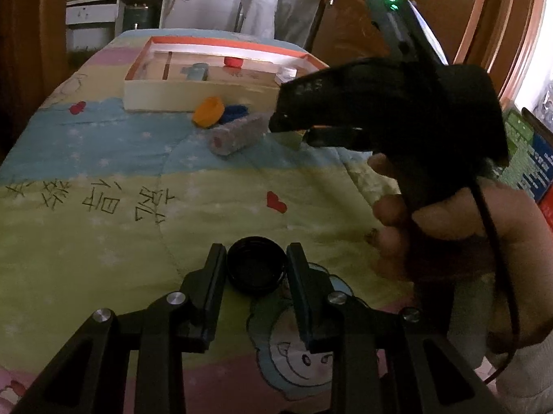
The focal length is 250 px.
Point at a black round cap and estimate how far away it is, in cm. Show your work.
Position in the image: (256, 266)
Edges: (248, 296), (262, 236)
Size in pixels = sqrt((262 - 248)^2 + (296 - 236)^2) = 62 px
True size: about 3.1 cm
Depth = focal length * true size / size in pixels = 250 * 3.1 / 62 = 12.5 cm
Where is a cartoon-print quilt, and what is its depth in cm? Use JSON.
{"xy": [98, 162], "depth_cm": 15.6}
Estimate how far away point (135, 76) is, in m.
0.240
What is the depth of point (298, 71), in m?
0.413
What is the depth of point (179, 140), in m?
0.197
